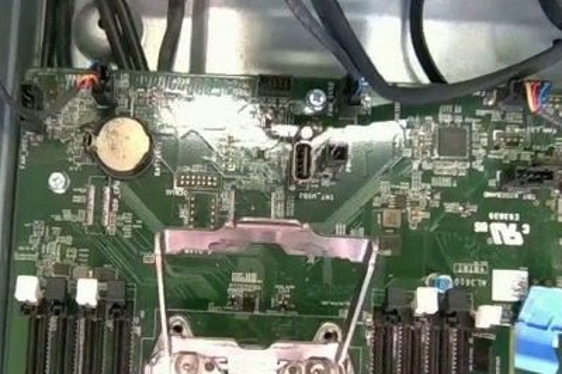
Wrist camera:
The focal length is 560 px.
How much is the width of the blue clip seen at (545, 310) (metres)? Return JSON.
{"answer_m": 0.015}

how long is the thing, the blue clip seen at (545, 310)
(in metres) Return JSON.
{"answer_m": 0.030}

